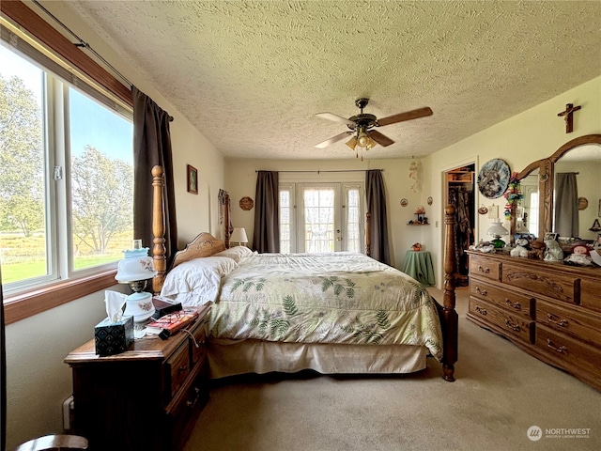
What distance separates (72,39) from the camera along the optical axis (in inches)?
55.7

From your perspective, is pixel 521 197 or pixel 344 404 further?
pixel 521 197

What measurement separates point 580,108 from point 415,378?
2.79 m

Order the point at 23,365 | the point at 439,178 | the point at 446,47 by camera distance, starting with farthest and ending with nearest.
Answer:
the point at 439,178 > the point at 446,47 > the point at 23,365

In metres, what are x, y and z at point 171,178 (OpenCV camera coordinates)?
(-1.14, -0.41, 2.20)

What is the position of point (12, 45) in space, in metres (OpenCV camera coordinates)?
(-1.30, -0.81, 1.12)

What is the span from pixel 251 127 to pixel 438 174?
3293 mm

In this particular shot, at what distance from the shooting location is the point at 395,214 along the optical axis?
195 inches

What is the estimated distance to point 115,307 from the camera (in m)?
1.26

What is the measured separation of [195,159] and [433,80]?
2754mm

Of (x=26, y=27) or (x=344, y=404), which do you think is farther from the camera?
(x=344, y=404)

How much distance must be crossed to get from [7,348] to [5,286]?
27 centimetres

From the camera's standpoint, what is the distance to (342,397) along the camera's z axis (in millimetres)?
1783

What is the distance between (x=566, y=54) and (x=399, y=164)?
311 centimetres

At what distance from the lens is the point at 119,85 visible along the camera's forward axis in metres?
1.77

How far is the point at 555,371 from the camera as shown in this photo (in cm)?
204

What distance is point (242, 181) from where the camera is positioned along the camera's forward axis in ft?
15.9

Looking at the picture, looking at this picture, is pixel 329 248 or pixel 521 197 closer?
pixel 521 197

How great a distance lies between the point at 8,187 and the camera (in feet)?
3.78

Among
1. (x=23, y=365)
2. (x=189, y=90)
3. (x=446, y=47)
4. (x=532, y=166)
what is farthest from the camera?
(x=532, y=166)

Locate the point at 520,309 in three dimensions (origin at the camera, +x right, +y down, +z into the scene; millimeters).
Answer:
(2110, 805, 2383)

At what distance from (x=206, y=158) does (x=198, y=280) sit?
225 centimetres

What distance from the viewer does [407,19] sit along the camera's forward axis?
1.47m
